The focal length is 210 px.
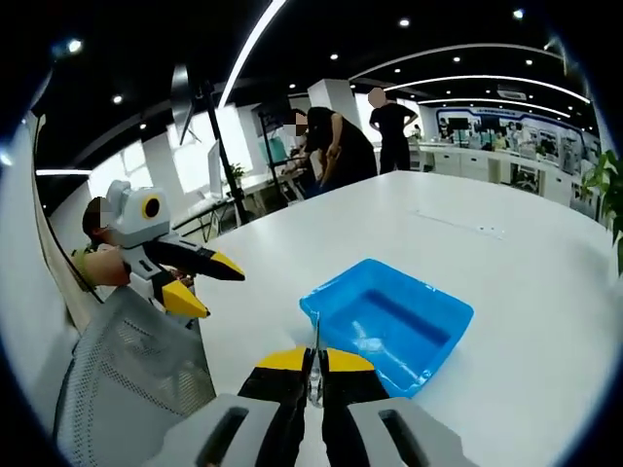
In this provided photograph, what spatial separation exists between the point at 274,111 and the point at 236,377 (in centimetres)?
199.3

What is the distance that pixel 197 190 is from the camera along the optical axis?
143.17 inches

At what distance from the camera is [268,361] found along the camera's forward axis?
0.267 ft

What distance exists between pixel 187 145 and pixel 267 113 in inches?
110.42

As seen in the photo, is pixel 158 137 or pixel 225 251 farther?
pixel 158 137

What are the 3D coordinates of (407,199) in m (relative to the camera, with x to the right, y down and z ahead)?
(0.308, -0.163, 0.618)

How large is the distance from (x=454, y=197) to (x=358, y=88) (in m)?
5.15

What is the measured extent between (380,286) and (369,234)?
0.21 m

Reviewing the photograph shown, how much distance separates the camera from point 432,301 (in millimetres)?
200

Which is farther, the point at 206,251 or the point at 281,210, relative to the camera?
the point at 281,210

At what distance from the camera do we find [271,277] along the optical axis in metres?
0.39

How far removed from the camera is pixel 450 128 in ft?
11.73

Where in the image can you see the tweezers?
(317, 336)

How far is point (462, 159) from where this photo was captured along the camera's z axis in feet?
5.84

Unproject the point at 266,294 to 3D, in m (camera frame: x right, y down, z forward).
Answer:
(-0.084, 0.080, 0.349)

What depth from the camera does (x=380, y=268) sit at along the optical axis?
263 mm

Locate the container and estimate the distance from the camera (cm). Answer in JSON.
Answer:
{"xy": [389, 321], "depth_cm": 23.7}

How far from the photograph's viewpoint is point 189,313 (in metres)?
0.14

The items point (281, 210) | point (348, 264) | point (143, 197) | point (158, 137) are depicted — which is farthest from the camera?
point (158, 137)
